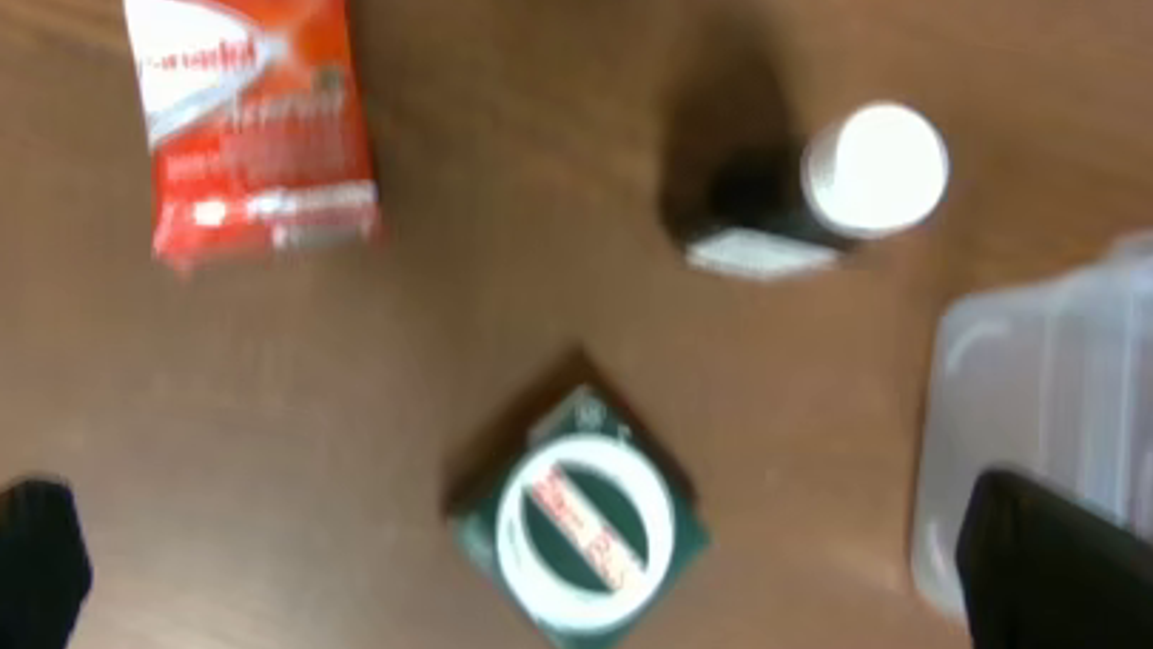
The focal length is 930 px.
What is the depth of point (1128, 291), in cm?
25.9
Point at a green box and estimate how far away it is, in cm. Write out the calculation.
Position in the image: (585, 533)
Edges: (518, 459), (657, 602)
Size in the image = √((657 − 518)² + (602 − 459)²) = 199 px
Real size ≈ 6.2 cm
Distance from the camera = focal length × real size / size in the image = 930 × 6.2 / 199 = 29.0 cm
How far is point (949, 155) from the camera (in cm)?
36.6
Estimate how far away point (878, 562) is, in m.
0.330
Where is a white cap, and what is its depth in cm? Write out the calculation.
Position in the image: (875, 160)
Edges: (815, 210), (937, 136)
Size in the image = √((937 − 815)² + (210 − 136)²) = 143 px
Real size ≈ 3.6 cm
Distance from the camera = focal length × real size / size in the image = 930 × 3.6 / 143 = 23.4 cm
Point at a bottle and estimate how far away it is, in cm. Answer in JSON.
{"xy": [812, 200], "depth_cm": 25.2}
